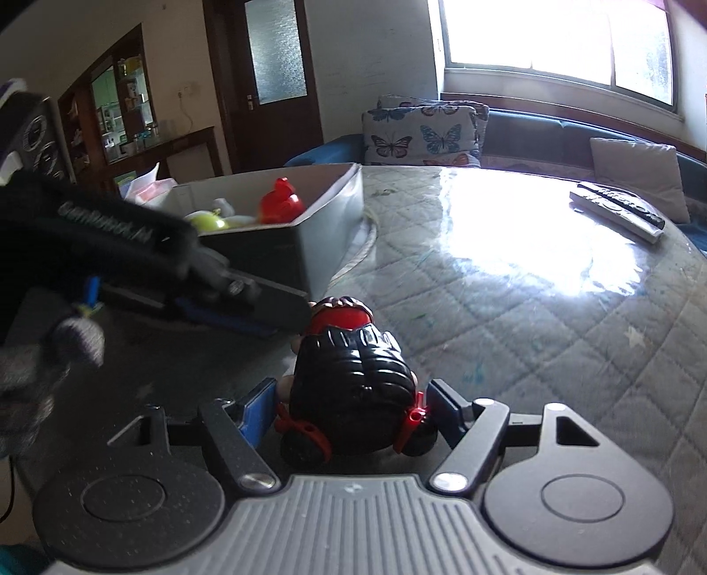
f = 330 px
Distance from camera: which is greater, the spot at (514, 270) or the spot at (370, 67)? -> The spot at (370, 67)
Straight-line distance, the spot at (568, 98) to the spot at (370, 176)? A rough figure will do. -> ~2.2 m
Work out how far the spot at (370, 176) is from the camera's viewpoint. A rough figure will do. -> ~0.6 m
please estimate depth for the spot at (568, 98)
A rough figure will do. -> ~1.6 m
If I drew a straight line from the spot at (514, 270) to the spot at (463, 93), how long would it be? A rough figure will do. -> ~2.1 m
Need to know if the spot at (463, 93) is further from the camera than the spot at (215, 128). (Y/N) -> N
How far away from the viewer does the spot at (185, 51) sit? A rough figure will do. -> ~1.8 m
